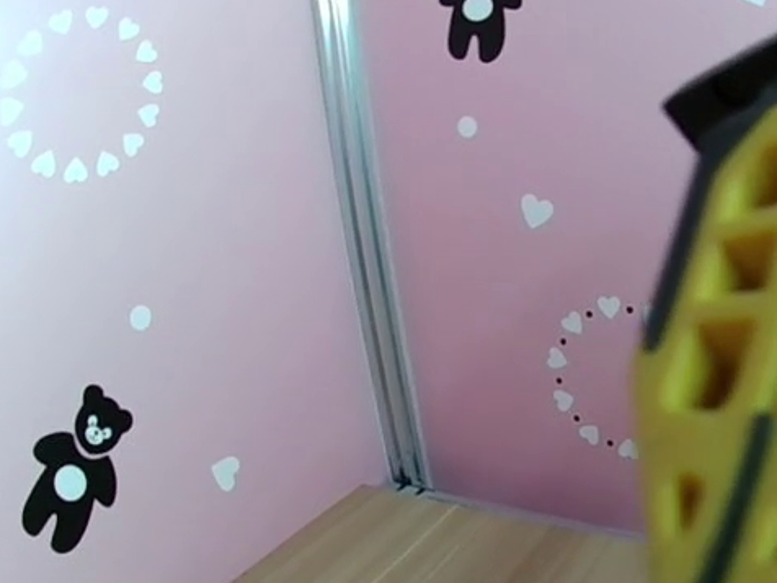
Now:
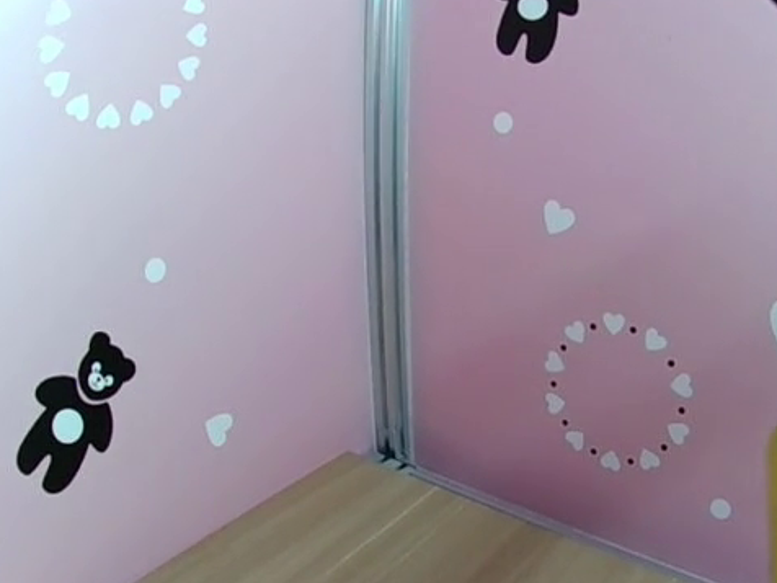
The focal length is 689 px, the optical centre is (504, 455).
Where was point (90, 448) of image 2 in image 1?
[96, 503]
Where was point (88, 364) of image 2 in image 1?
[84, 419]
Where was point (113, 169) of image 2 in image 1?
[86, 221]
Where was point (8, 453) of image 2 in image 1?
[13, 515]
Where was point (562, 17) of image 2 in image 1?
[507, 12]
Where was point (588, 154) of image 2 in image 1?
[556, 142]
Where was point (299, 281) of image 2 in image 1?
[288, 315]
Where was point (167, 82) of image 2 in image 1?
[129, 131]
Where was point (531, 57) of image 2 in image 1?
[484, 58]
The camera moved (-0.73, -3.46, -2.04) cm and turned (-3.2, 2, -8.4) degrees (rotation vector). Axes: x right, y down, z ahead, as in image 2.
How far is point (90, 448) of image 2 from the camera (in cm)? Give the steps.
Same point in image 1: (96, 503)
Lens distortion: too large to triangulate
Depth ≈ 53.4 cm
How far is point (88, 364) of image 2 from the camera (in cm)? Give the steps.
Same point in image 1: (84, 419)
Lens distortion: too large to triangulate
Depth ≈ 51.4 cm
